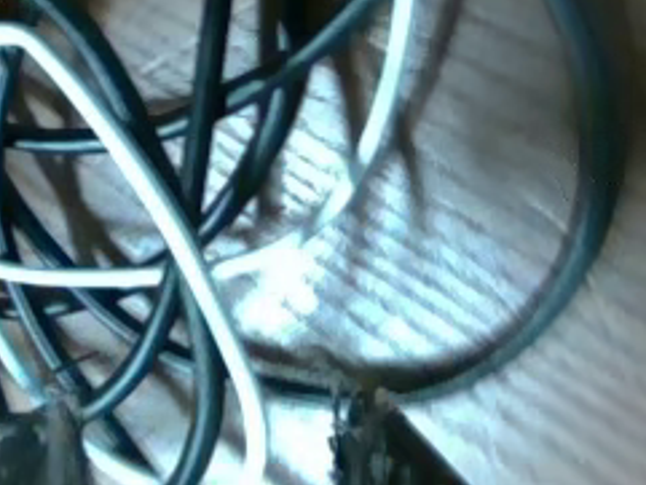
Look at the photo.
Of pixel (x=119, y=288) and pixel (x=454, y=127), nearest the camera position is pixel (x=454, y=127).
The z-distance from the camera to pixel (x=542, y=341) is 14.2cm.
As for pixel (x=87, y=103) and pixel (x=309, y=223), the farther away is pixel (x=309, y=223).
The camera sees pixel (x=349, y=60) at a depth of 13.7cm.
